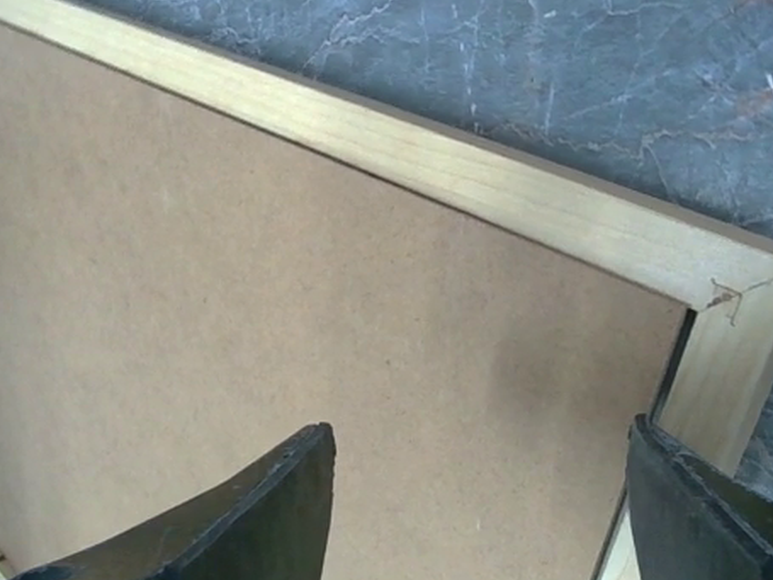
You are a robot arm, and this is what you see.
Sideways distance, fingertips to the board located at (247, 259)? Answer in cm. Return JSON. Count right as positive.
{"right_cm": -7.4}
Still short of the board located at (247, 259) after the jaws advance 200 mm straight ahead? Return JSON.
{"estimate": false}
